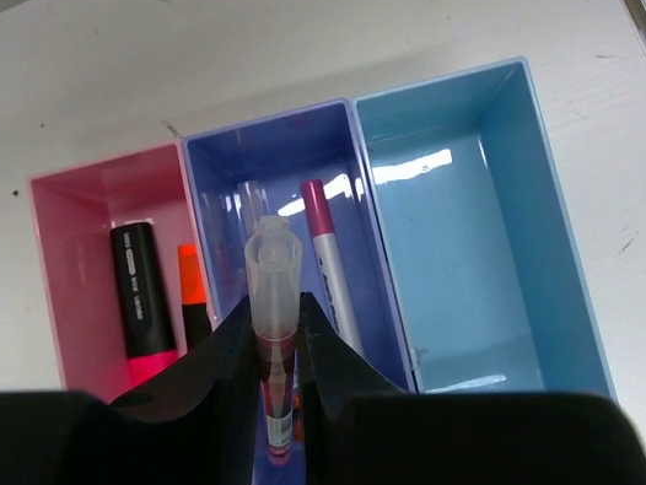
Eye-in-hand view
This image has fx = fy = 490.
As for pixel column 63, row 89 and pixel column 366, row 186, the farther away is pixel column 63, row 89.
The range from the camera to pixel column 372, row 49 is 278 mm.
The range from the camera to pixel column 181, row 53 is 284 mm.
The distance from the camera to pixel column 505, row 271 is 261 mm.
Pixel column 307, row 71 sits 279 mm from the camera.
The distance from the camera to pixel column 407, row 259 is 264 mm.
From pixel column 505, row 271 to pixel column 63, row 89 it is 279 mm.
